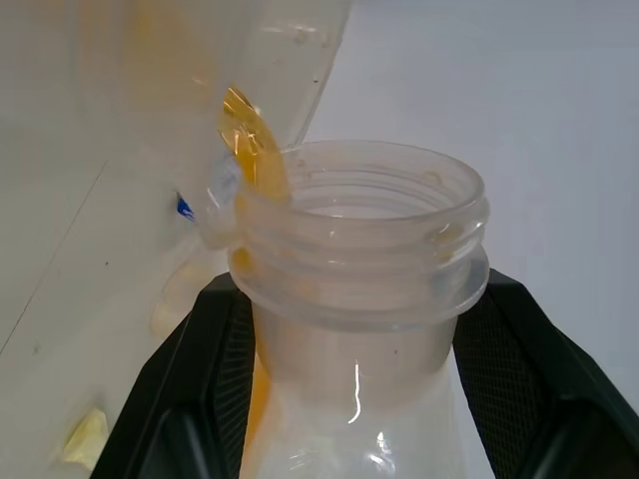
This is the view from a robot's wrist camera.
Q: I'd like the distance from the camera to point (250, 333). In cm, please.
A: 7.9
Q: i need the depth for point (206, 307)
In cm, please.
A: 7.2
Q: Depth reading at point (281, 387) in cm?
A: 9.5
Q: Can you tell how far point (275, 305) is from the camera in cm?
A: 7.5
Q: Could you estimate how far point (502, 318) is from the camera in cm?
A: 6.9
